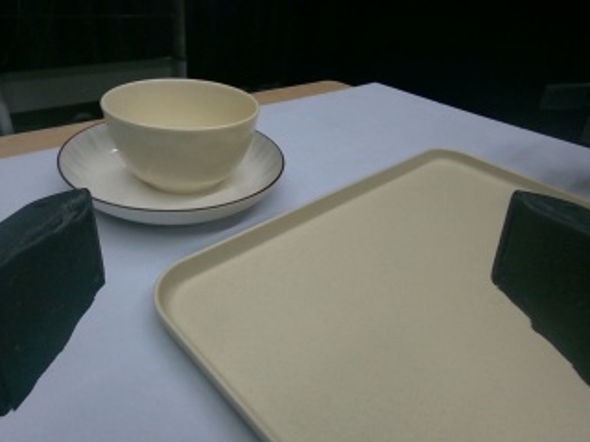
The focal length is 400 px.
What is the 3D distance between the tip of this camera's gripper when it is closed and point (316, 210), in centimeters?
21.4

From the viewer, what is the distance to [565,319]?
0.076 meters

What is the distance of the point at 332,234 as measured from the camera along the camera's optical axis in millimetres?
309

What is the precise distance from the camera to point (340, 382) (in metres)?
0.202

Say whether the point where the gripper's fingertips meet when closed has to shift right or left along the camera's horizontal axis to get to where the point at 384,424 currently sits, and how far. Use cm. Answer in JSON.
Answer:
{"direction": "right", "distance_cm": 3.9}

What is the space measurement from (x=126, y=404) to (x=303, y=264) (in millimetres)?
139

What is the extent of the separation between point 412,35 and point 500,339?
90.6 cm

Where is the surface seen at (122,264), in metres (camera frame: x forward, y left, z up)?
(0.253, 0.112, -0.028)

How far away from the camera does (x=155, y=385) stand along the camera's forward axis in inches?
7.37

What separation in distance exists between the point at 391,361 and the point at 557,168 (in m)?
0.399

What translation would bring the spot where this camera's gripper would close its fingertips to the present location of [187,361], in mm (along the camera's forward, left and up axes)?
(89, 58, -70)

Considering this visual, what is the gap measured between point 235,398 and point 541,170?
45.5cm

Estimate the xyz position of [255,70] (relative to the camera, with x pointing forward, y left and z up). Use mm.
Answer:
(2566, 258, 969)

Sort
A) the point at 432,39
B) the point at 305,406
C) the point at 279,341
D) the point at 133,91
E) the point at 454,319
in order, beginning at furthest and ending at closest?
the point at 432,39 → the point at 133,91 → the point at 454,319 → the point at 279,341 → the point at 305,406

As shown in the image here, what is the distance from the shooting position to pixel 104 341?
0.203 m

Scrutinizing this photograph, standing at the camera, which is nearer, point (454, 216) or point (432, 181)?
point (454, 216)

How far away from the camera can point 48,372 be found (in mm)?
183

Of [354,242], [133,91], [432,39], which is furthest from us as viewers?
[432,39]

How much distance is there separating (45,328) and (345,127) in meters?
0.485

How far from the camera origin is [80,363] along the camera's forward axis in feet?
0.623

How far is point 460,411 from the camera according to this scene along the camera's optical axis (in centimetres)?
19.8

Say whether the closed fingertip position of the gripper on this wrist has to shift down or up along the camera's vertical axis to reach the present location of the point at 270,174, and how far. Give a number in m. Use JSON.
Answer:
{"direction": "up", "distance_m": 0.042}

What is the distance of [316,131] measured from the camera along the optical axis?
0.493 m

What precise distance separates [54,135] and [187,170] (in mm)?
263

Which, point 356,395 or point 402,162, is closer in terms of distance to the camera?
point 356,395

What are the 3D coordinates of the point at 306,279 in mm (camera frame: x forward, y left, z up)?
(262, -7, -38)

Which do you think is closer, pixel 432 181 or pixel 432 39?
pixel 432 181
